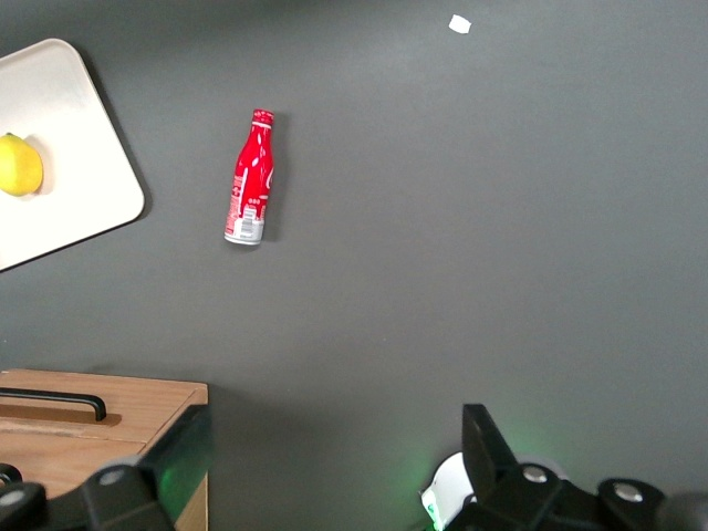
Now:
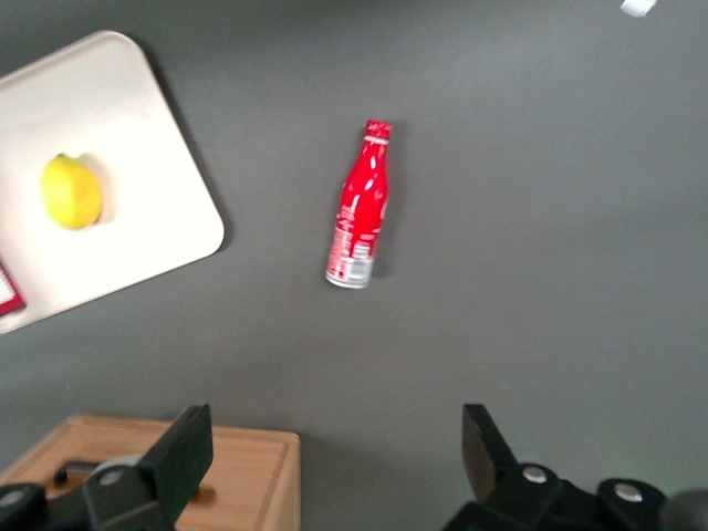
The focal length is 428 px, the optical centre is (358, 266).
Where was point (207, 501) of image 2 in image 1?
[112, 422]
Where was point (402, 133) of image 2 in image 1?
[286, 122]
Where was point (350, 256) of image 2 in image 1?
[240, 216]
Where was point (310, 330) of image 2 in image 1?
[216, 287]
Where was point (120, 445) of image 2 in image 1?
[45, 387]
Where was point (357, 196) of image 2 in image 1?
[246, 168]
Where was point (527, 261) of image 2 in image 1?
[393, 228]
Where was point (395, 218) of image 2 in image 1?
[283, 191]
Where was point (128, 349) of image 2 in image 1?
[61, 304]
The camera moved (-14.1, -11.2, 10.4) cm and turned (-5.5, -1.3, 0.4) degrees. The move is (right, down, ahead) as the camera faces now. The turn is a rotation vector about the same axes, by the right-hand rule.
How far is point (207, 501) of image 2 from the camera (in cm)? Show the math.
In image 1: (112, 422)
Lens distortion: small
With the camera's turn undone = (112, 422) rotated by (5.5, 1.3, -0.4) degrees = (133, 377)
Shift in y = 377 - 501 = -124 px
Pixels from centre = 377 - 266 = 111 px
Depth = (focal length · move down - pixels from centre · move ahead) / shift = (428 · (-11.2) - 111 · 10.4) / (-124) = (-4793.6 - 1154.4) / (-124) = -5948 / (-124) = 48.0 cm
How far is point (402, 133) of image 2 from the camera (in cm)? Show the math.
In image 1: (286, 122)
Lens distortion: small
With the camera's turn undone = (286, 122) rotated by (5.5, 1.3, -0.4) degrees = (292, 76)
Shift in x = 292 - 402 = -110 px
Pixels from centre = 292 - 358 = -66 px
Depth = (focal length · move right - pixels from centre · move ahead) / shift = (428 · (-14.1) - (-66) · 10.4) / (-110) = (-6034.8 - (-686.4)) / (-110) = -5348.4 / (-110) = 48.6 cm
